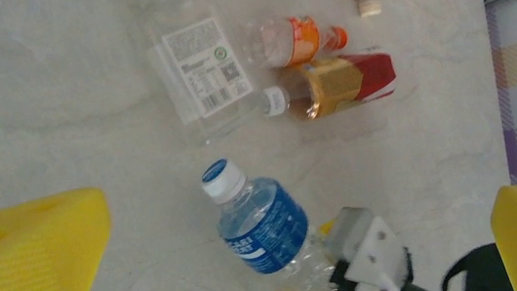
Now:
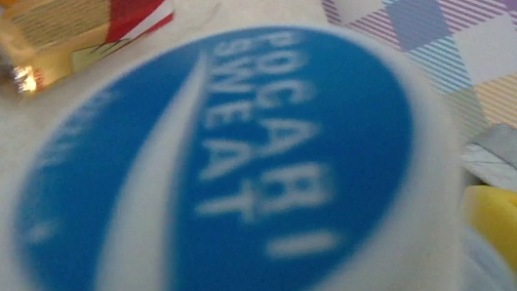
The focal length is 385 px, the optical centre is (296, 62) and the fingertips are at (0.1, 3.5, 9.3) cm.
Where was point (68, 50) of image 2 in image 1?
[338, 99]
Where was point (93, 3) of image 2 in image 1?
[355, 74]
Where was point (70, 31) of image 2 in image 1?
[341, 88]
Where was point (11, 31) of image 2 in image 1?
[317, 82]
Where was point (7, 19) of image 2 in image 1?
[316, 75]
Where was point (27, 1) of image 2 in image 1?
[325, 66]
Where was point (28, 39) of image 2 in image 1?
[323, 88]
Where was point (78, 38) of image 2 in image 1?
[344, 93]
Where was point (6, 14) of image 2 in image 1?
[316, 71]
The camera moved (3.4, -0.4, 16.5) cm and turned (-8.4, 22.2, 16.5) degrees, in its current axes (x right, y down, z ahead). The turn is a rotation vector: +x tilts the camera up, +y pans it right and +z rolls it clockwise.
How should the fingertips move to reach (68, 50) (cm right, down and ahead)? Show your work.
In image 1: (338, 99)
Lens distortion: small
Corrected for the turn = (338, 99) rotated by (8.4, -22.2, -16.5) degrees = (189, 51)
Shift in x = 189 − 68 = 121 px
Pixels from centre = 189 − 296 = -107 px
Depth = (focal length × move right − pixels from centre × move ahead) ÷ shift = (385 × 3.4 − (-107) × 16.5) ÷ 121 = (1309 − (-1765.5)) ÷ 121 = 3074.5 ÷ 121 = 25.4 cm
Right of the camera ≈ -15.2 cm
Down from the camera ≈ -0.8 cm
From the fingertips = (right, down, depth) − fingertips = (-15.2, -0.8, 25.4) − (0.1, 3.5, 9.3) = (-15.3, -4.3, 16.1) cm
Would closing now pinch that exact spot? no
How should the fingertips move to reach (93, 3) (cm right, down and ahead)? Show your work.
In image 1: (355, 74)
Lens distortion: small
Corrected for the turn = (355, 74) rotated by (8.4, -22.2, -16.5) degrees = (198, 21)
Shift in x = 198 − 93 = 105 px
Pixels from centre = 198 − 296 = -98 px
Depth = (focal length × move right − pixels from centre × move ahead) ÷ shift = (385 × 3.4 − (-98) × 16.5) ÷ 105 = (1309 − (-1617)) ÷ 105 = 2926 ÷ 105 = 27.9 cm
Right of the camera ≈ -14.9 cm
Down from the camera ≈ -4.4 cm
From the fingertips = (right, down, depth) − fingertips = (-14.9, -4.4, 27.9) − (0.1, 3.5, 9.3) = (-15.0, -7.9, 18.6) cm
Would closing now pinch that exact spot? no
